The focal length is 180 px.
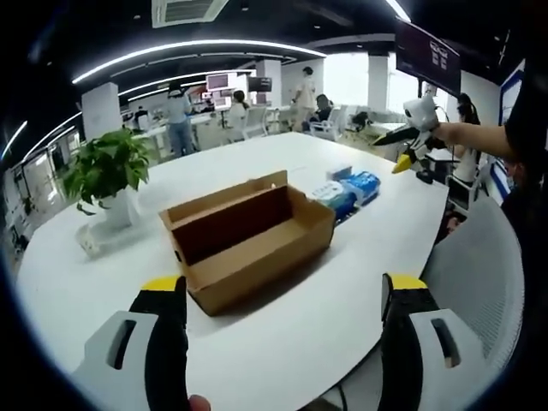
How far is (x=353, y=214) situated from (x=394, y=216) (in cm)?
13.4

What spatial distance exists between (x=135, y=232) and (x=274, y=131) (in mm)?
4069

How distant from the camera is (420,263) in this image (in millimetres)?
306

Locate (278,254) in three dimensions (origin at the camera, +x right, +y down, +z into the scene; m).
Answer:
(-0.005, 0.087, 0.273)

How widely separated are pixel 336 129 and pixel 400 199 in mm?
2137

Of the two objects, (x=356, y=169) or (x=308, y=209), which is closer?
(x=308, y=209)

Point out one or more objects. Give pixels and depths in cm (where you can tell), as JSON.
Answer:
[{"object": "grey chair", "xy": [479, 275]}, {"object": "white table", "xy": [308, 317], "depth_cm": 24.7}, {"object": "potted plant", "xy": [112, 171]}, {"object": "brown cardboard shoe box", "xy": [248, 235], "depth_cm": 41.3}]

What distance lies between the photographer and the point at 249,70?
18.240ft

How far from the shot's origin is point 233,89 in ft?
9.971

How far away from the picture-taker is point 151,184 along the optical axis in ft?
2.212

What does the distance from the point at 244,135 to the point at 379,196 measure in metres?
2.369

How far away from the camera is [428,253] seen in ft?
1.069

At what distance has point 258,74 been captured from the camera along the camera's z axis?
5.507 m

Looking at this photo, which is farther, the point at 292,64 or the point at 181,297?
the point at 292,64

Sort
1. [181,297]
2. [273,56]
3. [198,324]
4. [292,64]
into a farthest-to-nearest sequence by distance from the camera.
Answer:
[292,64] → [273,56] → [198,324] → [181,297]

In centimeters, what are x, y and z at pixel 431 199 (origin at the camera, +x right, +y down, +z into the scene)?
(58.5, 0.2, 52.8)

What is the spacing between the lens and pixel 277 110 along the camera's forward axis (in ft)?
12.448

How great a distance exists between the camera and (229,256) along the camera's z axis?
0.361m
